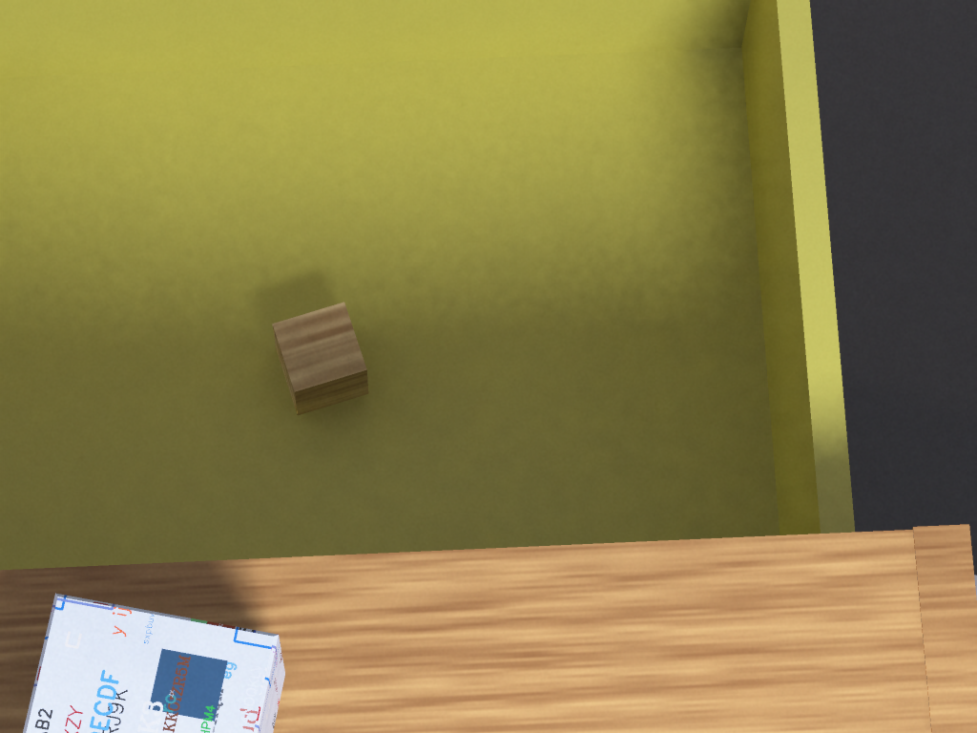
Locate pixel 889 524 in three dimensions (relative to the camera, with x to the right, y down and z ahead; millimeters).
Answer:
(235, 92, 2095)

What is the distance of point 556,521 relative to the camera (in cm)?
91.9

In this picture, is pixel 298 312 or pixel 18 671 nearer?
pixel 18 671

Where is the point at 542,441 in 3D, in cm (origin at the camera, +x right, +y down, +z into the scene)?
(1.4, 1.9, 92.5)

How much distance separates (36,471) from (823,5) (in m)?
0.647

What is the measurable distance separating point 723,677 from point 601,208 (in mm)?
199

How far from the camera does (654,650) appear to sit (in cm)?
78.3

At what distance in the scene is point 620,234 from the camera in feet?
3.098

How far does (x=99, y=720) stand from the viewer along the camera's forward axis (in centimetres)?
74.0

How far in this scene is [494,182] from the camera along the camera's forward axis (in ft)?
3.112

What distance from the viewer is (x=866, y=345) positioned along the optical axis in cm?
183.8

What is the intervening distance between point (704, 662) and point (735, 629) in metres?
0.010

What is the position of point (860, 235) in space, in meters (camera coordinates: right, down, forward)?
(0.177, -0.062, 1.705)

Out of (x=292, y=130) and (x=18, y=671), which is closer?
(x=18, y=671)

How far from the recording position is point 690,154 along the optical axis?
3.123ft

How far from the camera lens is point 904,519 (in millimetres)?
2079

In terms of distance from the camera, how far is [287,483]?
0.921m

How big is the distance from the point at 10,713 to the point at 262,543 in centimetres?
14.9

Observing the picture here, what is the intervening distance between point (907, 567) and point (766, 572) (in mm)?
31

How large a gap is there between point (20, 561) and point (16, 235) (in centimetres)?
8.9
